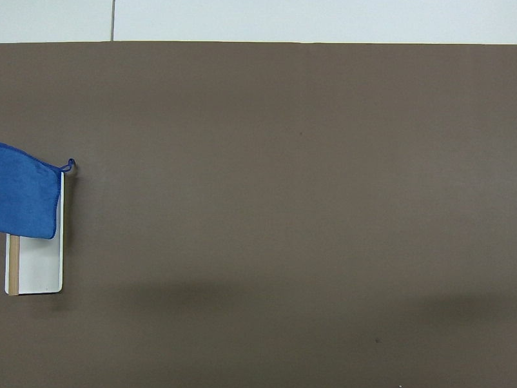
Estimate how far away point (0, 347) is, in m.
0.83
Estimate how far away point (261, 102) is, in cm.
88.5
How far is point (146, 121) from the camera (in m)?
0.88
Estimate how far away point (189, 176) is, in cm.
87.5
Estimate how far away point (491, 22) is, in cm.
90.7
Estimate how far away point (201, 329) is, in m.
0.84
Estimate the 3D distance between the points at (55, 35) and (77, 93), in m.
0.14
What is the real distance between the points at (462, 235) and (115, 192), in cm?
67.8
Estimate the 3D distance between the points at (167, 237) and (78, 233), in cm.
16.7
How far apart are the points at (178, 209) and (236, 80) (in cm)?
28.5
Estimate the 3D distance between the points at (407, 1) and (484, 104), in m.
0.27
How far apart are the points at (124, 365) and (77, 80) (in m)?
0.57
